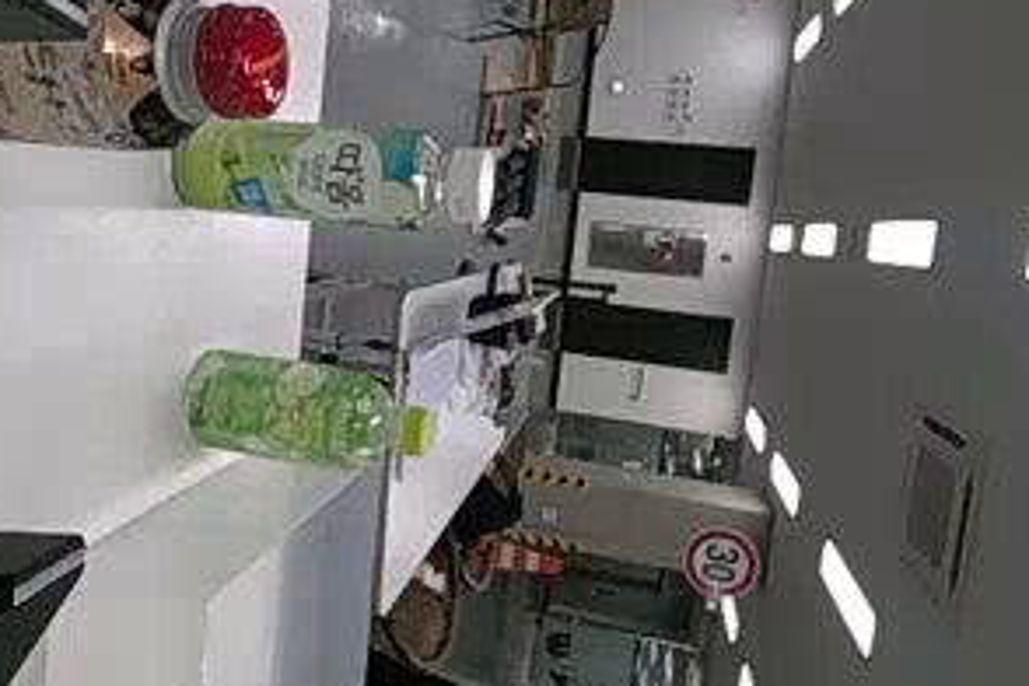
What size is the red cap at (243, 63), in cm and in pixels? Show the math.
Real size ≈ 3.5 cm
Edge pixels: (243, 8), (243, 117)
Size in the image = 117 - 8 = 109 px
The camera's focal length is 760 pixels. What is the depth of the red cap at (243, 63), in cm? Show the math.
Depth = focal length · real size / size in the image = 760 · 3.5 / 109 = 24.4 cm
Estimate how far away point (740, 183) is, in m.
8.068
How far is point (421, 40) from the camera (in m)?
3.689
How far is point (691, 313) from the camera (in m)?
8.360
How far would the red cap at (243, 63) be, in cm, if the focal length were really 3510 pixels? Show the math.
Depth = focal length · real size / size in the image = 3510 · 3.5 / 109 = 112.7 cm
